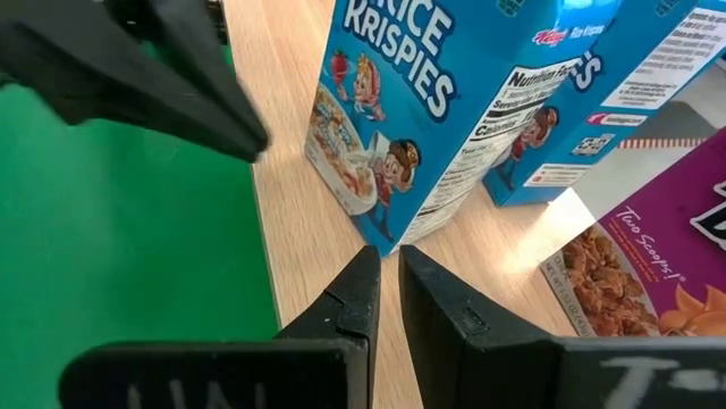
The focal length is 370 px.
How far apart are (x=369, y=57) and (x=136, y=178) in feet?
0.915

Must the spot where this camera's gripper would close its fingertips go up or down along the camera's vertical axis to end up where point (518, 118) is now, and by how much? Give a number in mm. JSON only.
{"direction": "up", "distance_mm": 46}

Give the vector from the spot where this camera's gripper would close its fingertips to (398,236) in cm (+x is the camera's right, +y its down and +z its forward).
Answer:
(0.5, -0.4, 4.1)

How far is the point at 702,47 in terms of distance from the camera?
0.446 ft

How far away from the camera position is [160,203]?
12.34 inches

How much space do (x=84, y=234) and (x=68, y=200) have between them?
37 millimetres

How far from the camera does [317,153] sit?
18.0cm

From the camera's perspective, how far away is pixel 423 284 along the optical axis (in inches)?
3.08

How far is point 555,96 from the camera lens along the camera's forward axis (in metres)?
0.166

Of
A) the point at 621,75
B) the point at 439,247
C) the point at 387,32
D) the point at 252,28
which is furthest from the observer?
the point at 252,28

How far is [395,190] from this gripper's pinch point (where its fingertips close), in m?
0.040

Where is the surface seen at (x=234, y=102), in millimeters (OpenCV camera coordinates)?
(-45, -35, 130)

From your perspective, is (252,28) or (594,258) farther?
(252,28)

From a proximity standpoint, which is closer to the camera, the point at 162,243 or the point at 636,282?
the point at 636,282

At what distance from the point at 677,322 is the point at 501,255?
0.072m

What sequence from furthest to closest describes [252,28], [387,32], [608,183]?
[608,183]
[252,28]
[387,32]

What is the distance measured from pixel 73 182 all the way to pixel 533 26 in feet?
1.169

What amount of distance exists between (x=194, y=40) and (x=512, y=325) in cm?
13.1

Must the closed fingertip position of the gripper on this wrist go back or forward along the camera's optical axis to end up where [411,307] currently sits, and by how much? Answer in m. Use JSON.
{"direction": "back", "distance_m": 0.023}

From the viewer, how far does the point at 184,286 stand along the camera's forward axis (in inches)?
10.98

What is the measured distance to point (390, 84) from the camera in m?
0.126

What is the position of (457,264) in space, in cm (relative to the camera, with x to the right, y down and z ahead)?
(4.7, 3.0, 17.7)

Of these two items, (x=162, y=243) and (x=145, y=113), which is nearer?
(x=145, y=113)

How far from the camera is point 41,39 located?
0.338 feet

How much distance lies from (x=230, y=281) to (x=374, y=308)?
0.246 metres

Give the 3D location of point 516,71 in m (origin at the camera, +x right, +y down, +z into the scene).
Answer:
(0.041, -0.034, 0.096)

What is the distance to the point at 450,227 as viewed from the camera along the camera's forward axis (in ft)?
0.622
